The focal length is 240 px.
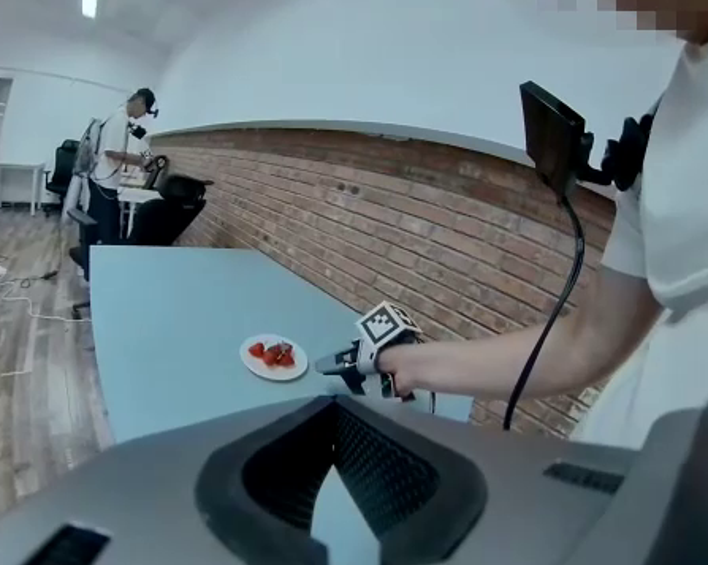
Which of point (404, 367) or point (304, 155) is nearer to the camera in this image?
point (404, 367)

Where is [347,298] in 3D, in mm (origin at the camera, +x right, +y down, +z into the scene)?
(-25, 64, 955)

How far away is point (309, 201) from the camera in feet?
3.417

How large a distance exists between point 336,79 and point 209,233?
1.345 metres

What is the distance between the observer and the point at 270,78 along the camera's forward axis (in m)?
0.982

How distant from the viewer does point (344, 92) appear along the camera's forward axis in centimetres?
76.1

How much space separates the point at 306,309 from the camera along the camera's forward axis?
80.7 cm

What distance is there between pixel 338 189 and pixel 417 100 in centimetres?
45.6

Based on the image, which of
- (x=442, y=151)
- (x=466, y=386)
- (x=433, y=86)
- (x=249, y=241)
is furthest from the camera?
(x=249, y=241)

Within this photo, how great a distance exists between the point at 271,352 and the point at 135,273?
542mm

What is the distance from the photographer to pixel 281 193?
1.142 meters

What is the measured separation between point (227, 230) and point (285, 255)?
0.611 meters

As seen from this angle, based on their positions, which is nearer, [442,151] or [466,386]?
[466,386]

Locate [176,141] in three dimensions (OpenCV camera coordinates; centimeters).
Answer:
(-198.3, -162.4, 206.2)

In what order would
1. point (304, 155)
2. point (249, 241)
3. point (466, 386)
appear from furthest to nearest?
point (249, 241), point (304, 155), point (466, 386)

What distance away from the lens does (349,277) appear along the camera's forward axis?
3.105 feet

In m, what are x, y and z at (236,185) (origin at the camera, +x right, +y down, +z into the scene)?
(-0.743, -0.625, 1.364)

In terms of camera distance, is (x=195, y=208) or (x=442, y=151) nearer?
(x=442, y=151)

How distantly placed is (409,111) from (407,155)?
16.7cm

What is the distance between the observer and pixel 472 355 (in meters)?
0.305

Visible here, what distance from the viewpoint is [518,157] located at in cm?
55.1

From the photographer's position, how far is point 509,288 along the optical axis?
2.151 feet

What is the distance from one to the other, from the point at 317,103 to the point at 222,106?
3.079 feet
